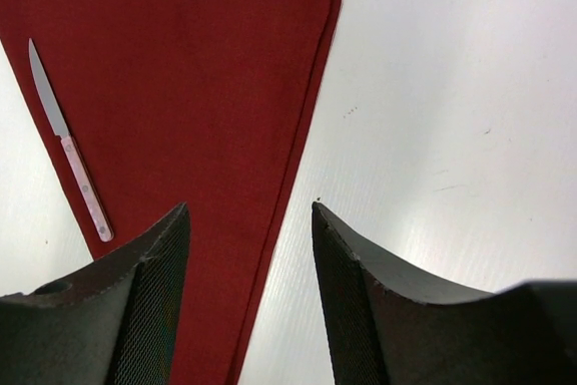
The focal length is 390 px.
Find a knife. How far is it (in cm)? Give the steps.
Location: (46, 94)
Opposite edges: (29, 53), (108, 240)
Span in the image = √((108 − 29)² + (240 − 53)²) = 203 px
True span ≈ 22.4 cm
Distance from the camera = focal length × true span ÷ span in the image = 390 × 22.4 ÷ 203 = 43.0 cm
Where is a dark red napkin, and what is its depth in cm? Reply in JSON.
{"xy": [183, 47], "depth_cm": 37.5}
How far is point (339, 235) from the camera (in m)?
0.106
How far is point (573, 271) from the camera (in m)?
0.289
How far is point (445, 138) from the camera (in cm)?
31.3
